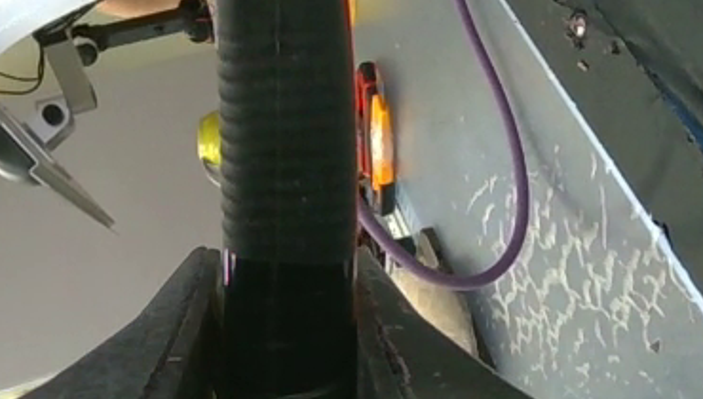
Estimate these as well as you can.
How far is the spot at pixel (x=101, y=170) from the spot at pixel (x=310, y=135)?
(1) 239.1 cm
(2) 509.2 cm
(3) 112.3 cm
(4) 52.7 cm
=> 1
I'd like the distance from the camera to the spot at pixel (x=310, y=135).
(1) 10.3 cm
(2) 21.4 cm
=> 1
which is nearer, the spot at pixel (x=379, y=363) or the spot at pixel (x=519, y=339)
(1) the spot at pixel (x=519, y=339)
(2) the spot at pixel (x=379, y=363)
=> 2
Which of these is closer to the viewer: the spot at pixel (x=29, y=76) or the spot at pixel (x=417, y=285)?
(1) the spot at pixel (x=29, y=76)
(2) the spot at pixel (x=417, y=285)
=> 2
From the camera, how far is the spot at pixel (x=101, y=170)?
(1) 237.7 cm
(2) 58.0 cm
(3) 117.4 cm
=> 1
How far is the spot at pixel (x=373, y=361) from me, looking through this camera?
(1) 4.5 cm
(2) 18.8 cm
(3) 9.2 cm
(4) 38.3 cm
=> 3
